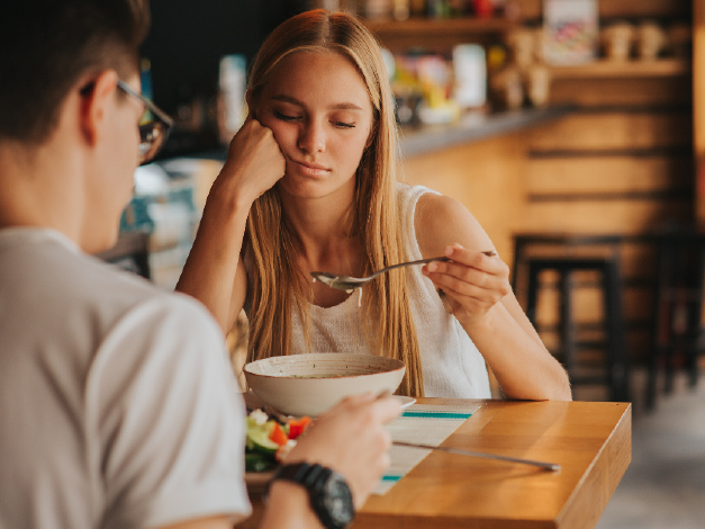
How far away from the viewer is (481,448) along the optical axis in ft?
3.79

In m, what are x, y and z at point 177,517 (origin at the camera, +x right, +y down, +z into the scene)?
(-0.13, 0.18, 0.63)

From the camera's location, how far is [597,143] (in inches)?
239

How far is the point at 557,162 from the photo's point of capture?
6.11 meters

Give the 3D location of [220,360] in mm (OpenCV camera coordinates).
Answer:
(-102, 75, 675)

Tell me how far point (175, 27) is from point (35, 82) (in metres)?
3.69

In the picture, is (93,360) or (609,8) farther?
(609,8)

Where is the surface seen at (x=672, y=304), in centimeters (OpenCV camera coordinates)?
(194, 24, 526)

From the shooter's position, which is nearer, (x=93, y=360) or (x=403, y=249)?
(x=93, y=360)

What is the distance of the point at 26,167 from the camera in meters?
0.69

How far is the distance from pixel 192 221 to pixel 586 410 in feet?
5.17

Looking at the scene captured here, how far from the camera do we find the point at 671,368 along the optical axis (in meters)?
5.20

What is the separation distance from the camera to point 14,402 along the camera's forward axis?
644mm

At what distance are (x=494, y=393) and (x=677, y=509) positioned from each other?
1.47 m

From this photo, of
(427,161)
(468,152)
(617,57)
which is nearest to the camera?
(427,161)

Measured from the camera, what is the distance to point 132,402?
24.4 inches

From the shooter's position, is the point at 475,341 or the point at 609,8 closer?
the point at 475,341

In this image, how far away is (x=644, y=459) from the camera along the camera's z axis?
393 centimetres

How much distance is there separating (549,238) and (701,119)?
203 centimetres

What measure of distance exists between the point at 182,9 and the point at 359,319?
303 cm

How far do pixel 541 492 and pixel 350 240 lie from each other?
89cm

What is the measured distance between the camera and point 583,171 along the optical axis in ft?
20.0

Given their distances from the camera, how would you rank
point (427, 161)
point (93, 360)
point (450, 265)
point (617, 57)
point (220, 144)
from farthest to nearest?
point (617, 57)
point (427, 161)
point (220, 144)
point (450, 265)
point (93, 360)
